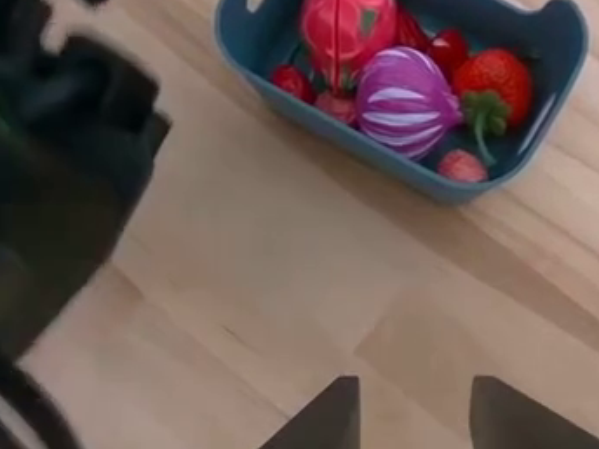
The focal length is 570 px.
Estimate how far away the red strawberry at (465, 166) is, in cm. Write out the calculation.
Actual size ≈ 2.3 cm
Edge pixels: (437, 166), (483, 166)
Size in pixels = 483 - 437 = 46 px
Distance from the camera = focal length · actual size / size in pixels = 570 · 2.3 / 46 = 28.5 cm
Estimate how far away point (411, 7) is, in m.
0.302
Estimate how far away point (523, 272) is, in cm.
29.7
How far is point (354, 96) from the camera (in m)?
0.281
